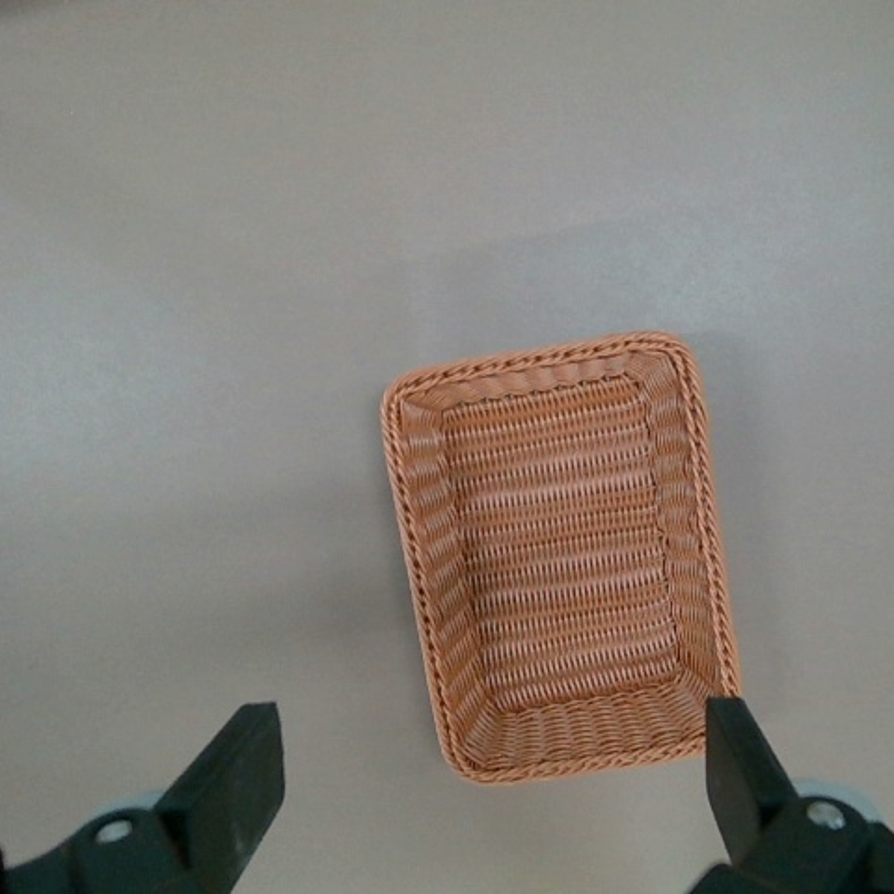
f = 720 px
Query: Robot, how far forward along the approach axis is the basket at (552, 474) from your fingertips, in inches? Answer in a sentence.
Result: The along-axis distance from the fingertips to the basket at (552, 474) works out to 17.5 in.
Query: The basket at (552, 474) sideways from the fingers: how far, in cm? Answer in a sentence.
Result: Seen from the wrist camera, the basket at (552, 474) is offset from the fingertips by 2.3 cm right.
